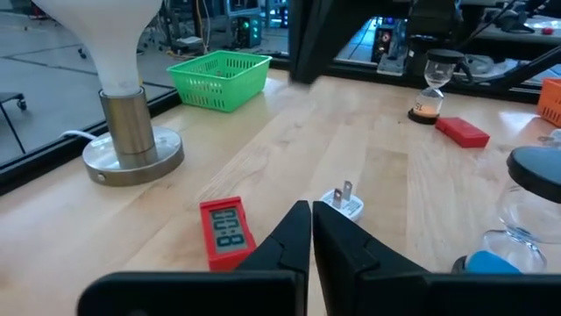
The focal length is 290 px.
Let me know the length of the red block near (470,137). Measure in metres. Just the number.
0.067
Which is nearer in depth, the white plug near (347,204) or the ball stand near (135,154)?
white plug
